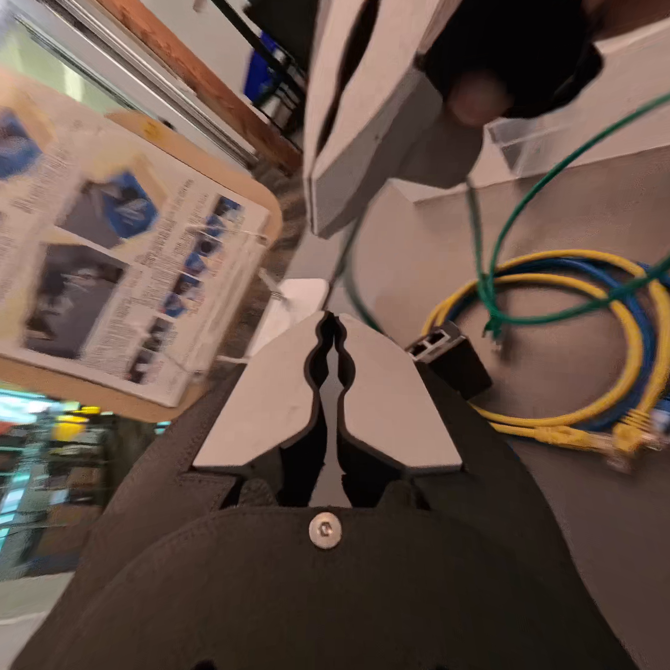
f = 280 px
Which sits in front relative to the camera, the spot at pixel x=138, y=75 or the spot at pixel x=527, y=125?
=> spot at pixel x=527, y=125
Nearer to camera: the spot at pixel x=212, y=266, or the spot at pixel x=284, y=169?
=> spot at pixel x=212, y=266
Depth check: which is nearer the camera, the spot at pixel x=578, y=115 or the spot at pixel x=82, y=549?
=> spot at pixel x=578, y=115
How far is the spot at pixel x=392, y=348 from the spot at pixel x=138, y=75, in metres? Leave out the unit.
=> 5.182
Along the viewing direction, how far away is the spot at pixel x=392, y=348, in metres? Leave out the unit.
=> 0.102
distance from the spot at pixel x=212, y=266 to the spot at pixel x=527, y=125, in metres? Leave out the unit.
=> 0.355
